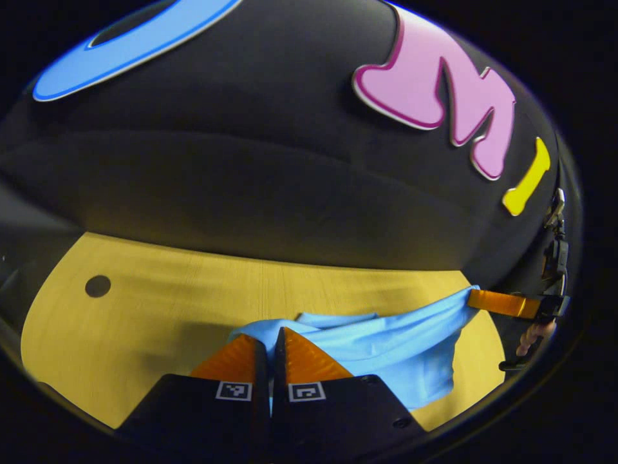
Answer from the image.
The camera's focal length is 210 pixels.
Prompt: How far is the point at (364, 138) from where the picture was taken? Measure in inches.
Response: 7.1 inches

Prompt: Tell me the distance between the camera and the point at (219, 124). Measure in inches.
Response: 5.7 inches

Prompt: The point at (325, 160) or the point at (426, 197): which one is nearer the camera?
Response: the point at (325, 160)

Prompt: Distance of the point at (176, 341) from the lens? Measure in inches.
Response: 7.9 inches

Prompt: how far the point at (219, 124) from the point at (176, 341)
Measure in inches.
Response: 11.8 inches

